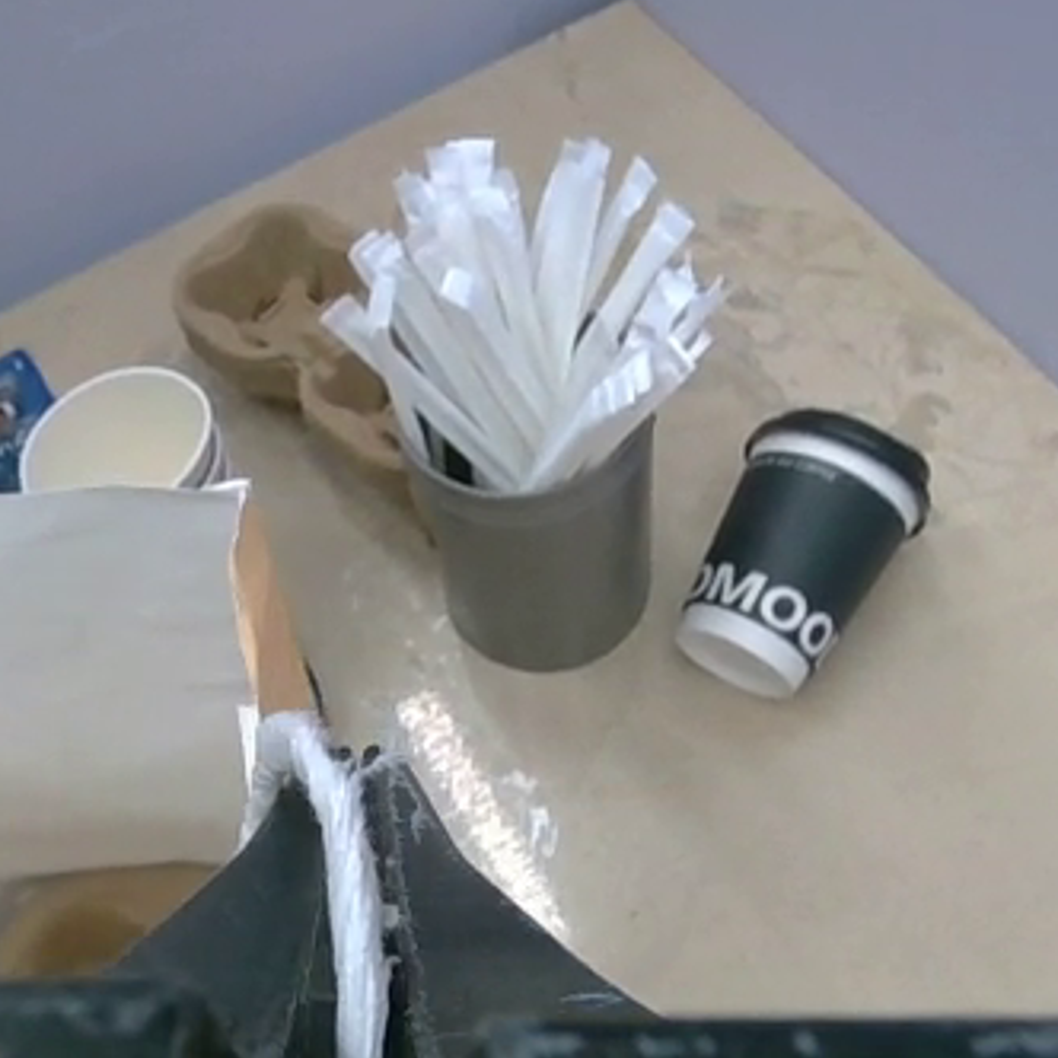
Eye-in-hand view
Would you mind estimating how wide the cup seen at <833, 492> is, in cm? Looks like 7.2 centimeters.
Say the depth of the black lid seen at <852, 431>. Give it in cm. Roughly 56.3 centimeters from the viewpoint.
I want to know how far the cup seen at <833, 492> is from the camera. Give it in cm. Depth: 55.8 centimeters.
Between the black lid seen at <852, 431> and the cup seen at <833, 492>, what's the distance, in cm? roughly 3.0 centimeters
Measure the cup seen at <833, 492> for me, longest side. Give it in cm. 13.3 centimeters or so.
